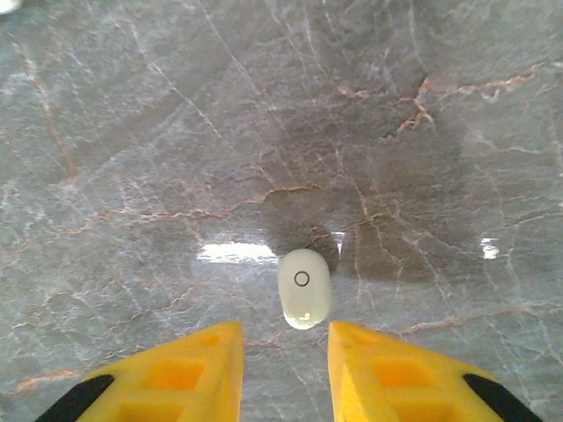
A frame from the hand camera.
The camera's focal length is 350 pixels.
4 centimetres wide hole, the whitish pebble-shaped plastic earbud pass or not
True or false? true
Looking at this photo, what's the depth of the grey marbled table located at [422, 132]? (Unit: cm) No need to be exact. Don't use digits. eight centimetres
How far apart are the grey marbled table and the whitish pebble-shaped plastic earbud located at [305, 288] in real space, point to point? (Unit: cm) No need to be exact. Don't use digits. five centimetres
